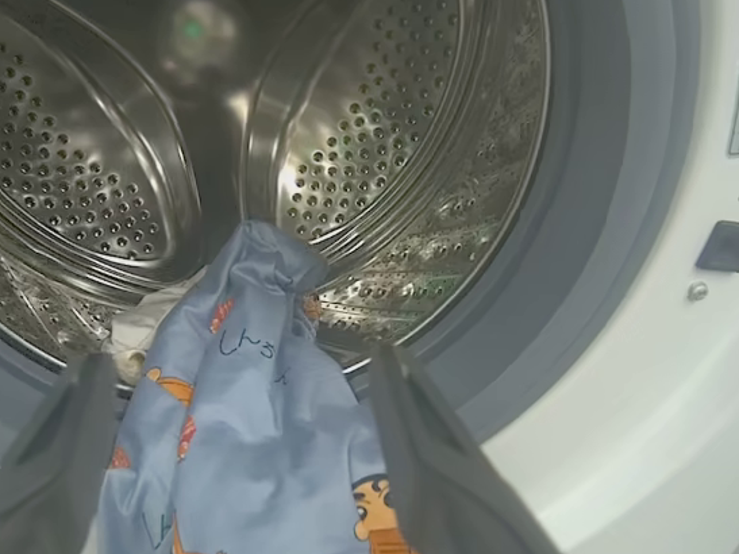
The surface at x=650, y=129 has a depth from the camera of 27.2 centimetres.
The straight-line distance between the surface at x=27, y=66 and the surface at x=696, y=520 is 57.1 centimetres.
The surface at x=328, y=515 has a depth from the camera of 27.1 centimetres.
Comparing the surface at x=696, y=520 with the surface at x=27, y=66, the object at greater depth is the surface at x=27, y=66.
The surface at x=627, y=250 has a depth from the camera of 29.6 centimetres.
